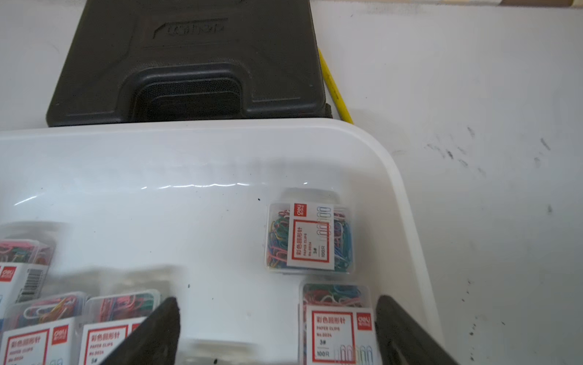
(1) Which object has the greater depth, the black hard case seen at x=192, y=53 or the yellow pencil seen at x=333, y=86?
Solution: The yellow pencil
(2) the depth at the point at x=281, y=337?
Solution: 187mm
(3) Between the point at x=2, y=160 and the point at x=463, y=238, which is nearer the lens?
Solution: The point at x=2, y=160
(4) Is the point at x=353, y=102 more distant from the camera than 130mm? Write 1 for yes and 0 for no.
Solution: 1
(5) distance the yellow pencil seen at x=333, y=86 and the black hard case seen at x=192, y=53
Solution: 153mm
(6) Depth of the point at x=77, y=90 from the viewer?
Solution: 197mm
